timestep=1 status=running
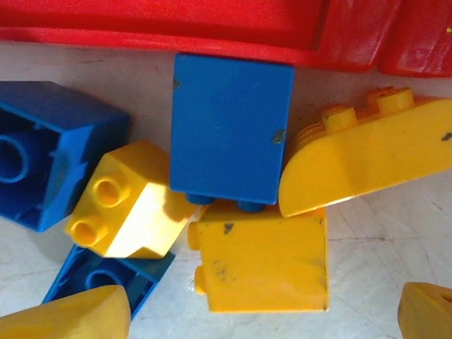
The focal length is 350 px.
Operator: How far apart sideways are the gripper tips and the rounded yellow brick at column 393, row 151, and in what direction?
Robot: Right by 3.5 centimeters
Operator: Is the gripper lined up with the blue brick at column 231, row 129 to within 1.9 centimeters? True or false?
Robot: False
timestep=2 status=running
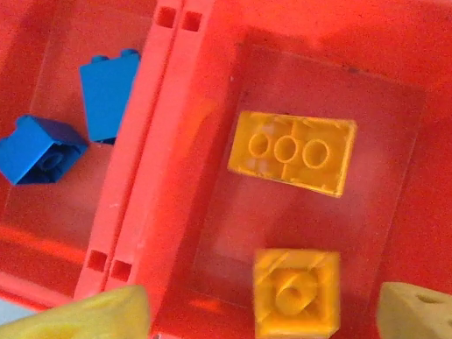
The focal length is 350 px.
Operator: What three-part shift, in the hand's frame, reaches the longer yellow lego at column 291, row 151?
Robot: Right by 1.4 centimeters / up by 0.9 centimeters / forward by 8.6 centimeters
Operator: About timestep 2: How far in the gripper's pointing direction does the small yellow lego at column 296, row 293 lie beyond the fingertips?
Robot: About 4.3 centimeters
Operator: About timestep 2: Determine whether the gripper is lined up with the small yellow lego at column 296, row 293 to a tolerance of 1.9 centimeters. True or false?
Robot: False
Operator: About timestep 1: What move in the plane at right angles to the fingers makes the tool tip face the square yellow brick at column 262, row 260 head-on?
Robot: Left by 0.0 centimeters / up by 0.3 centimeters
